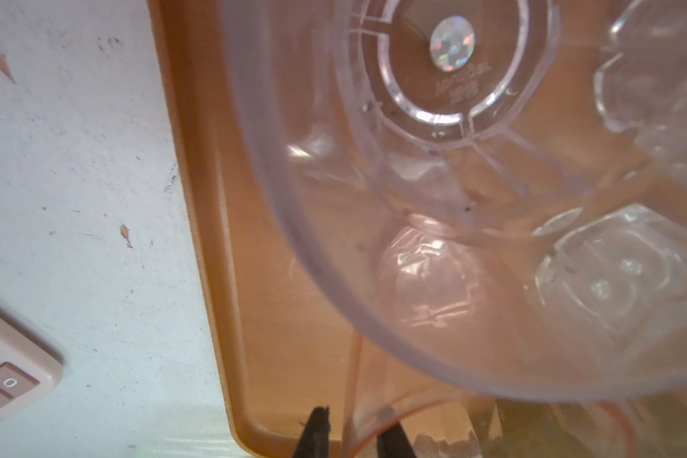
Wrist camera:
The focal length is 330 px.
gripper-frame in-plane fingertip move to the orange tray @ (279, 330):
left by 3.5 cm and down by 2.3 cm
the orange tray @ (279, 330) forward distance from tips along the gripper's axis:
6.9 cm
